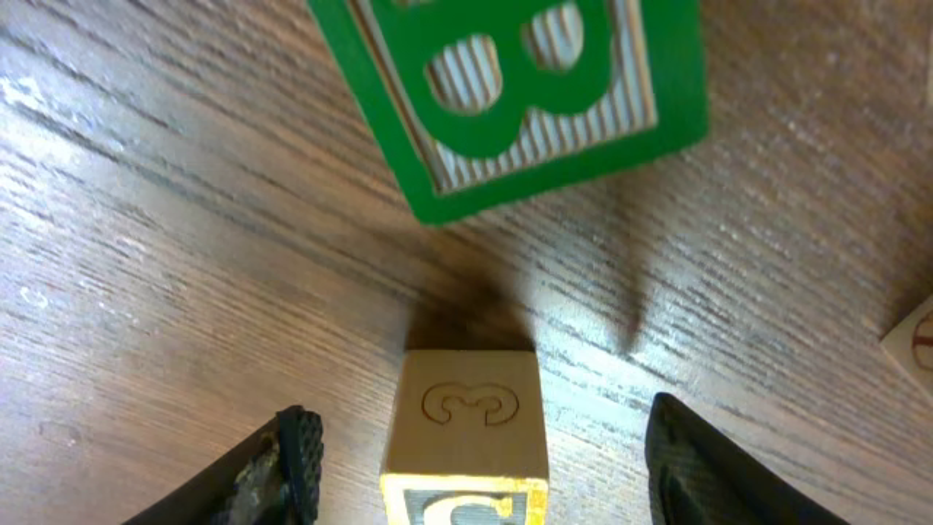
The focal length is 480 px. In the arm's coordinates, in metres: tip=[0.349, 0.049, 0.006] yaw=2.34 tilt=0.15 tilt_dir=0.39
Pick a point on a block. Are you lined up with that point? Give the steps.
Block: at (464, 465)
Going straight down, the gripper lands at: (463, 431)
Gap right in the picture ≈ 0.001 m
Gap up in the picture ≈ 0.009 m (measured in the arm's xy plane; from this camera angle, the point appears below the landing spot)
Picture right, in the arm's axes = (cos(yaw), sin(yaw)) = (cos(2.34), sin(2.34)) = (-0.696, 0.718)
Picture up, in the arm's axes = (-sin(yaw), cos(yaw)) = (-0.718, -0.696)
Move = gap right · picture right + gap up · picture up = 0.001 · (-0.696, 0.718) + 0.009 · (-0.718, -0.696) = (-0.007, -0.006) m
Goal = tip + move = (0.349, 0.049) + (-0.007, -0.006) = (0.342, 0.043) m
Length of the move = √((-0.007)² + (-0.006)²) = 0.009 m
Lined up (within 0.02 m)? 0.009 < 0.02, so yes
